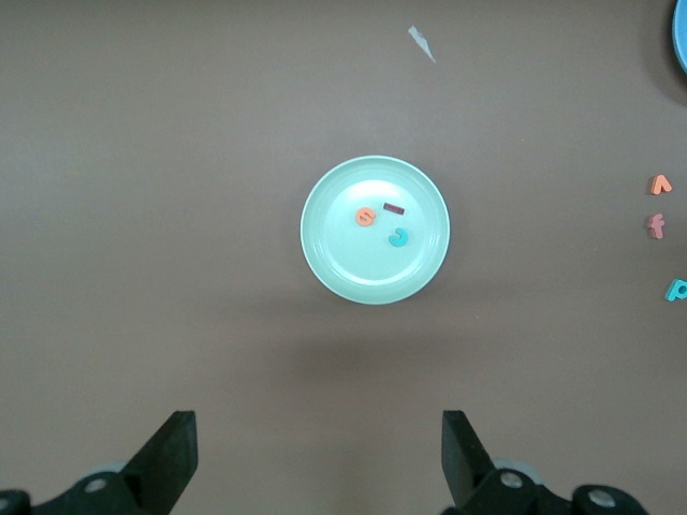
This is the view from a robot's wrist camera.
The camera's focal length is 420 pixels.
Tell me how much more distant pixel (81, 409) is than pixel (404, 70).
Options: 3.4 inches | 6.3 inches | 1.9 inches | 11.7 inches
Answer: 3.4 inches
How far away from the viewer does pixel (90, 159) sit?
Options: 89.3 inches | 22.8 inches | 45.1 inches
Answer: 22.8 inches
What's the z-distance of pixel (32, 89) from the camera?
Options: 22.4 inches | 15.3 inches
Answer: 22.4 inches
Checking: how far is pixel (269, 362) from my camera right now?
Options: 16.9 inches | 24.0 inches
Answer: 24.0 inches
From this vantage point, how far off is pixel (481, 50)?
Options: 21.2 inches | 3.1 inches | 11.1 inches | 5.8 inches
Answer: 21.2 inches
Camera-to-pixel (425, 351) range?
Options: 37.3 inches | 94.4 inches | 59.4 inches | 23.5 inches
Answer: 23.5 inches
